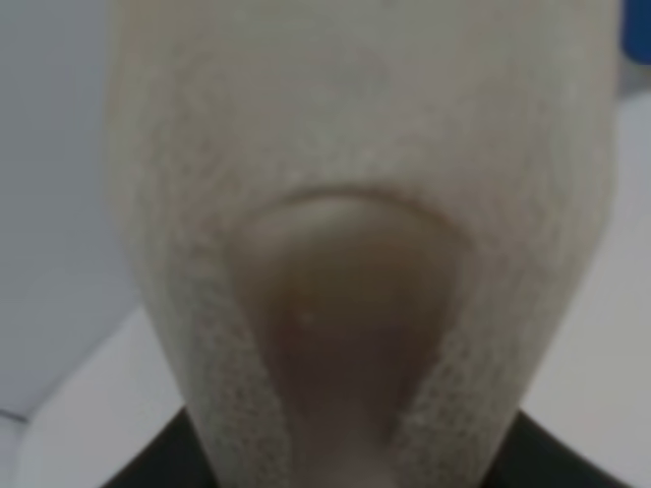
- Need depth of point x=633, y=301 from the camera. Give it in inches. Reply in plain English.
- Measured from the camera, point x=633, y=301 is 7.5 in away.
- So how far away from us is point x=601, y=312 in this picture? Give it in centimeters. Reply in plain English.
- Point x=601, y=312 sits 19.7 cm from the camera.
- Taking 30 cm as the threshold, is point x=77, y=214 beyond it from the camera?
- Yep.
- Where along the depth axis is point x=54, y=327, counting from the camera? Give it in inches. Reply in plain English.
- From the lens, point x=54, y=327 is about 20.9 in away.
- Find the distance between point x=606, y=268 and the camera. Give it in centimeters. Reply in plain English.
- The camera is separated from point x=606, y=268 by 20.4 cm.
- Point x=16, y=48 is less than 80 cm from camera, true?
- Yep.
